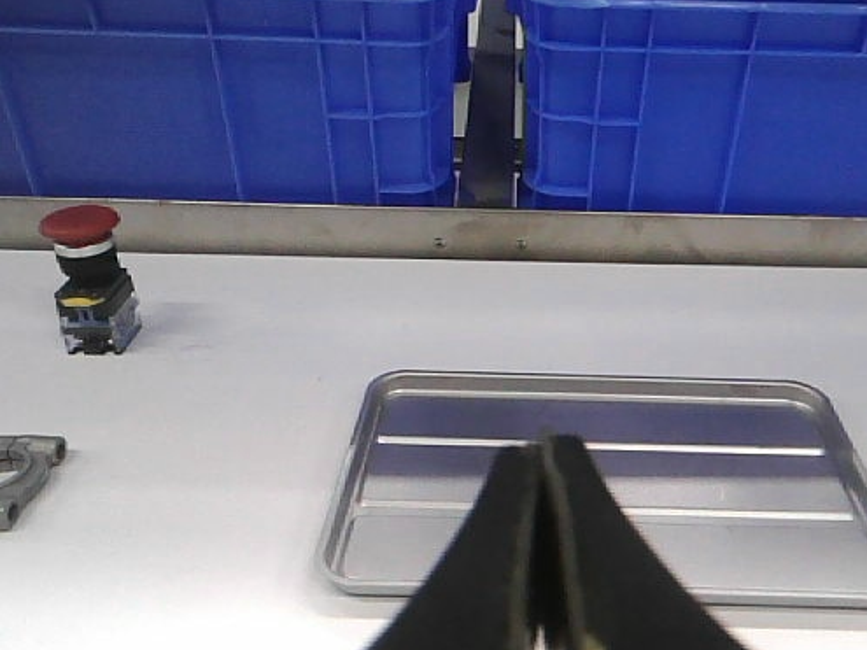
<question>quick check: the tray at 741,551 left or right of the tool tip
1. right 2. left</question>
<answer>1</answer>
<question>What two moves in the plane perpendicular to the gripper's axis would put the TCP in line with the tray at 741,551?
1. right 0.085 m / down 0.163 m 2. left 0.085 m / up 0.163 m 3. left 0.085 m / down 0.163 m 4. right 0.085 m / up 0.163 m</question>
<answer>1</answer>
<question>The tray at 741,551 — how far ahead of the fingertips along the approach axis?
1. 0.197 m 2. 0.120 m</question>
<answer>1</answer>
